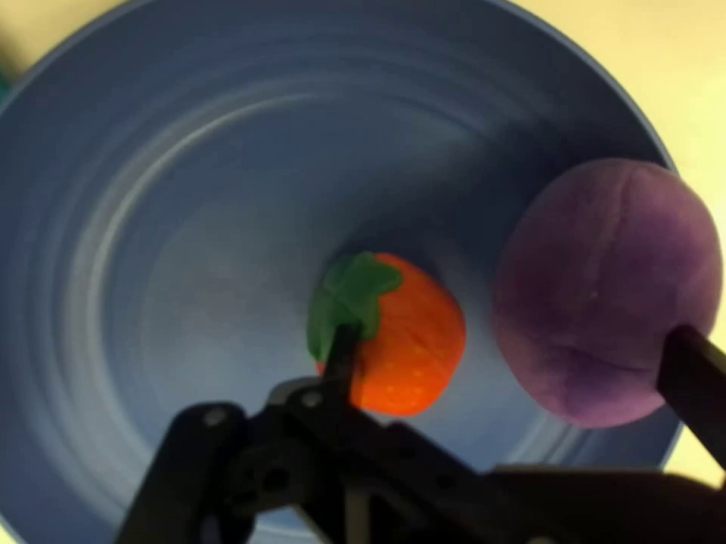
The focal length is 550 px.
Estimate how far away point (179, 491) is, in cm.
8.9
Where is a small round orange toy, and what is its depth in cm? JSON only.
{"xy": [377, 295], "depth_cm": 17.4}
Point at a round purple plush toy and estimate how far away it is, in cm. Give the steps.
Location: (609, 274)
Endpoints: (535, 399), (677, 177)
Apparent size = √((677 - 535)² + (399 - 177)²) = 264 px
Actual size ≈ 7.6 cm
Depth = focal length × actual size / apparent size = 550 × 7.6 / 264 = 15.8 cm
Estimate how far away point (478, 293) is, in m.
0.213
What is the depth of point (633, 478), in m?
0.095
